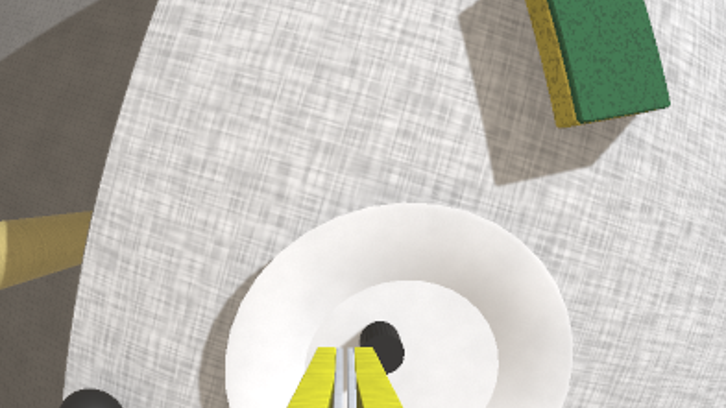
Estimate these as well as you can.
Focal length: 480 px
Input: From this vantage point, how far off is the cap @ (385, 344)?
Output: 8.7 in
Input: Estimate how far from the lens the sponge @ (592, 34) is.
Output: 8.4 in
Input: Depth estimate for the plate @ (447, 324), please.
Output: 9.7 in
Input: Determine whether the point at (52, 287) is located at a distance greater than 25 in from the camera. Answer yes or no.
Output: yes
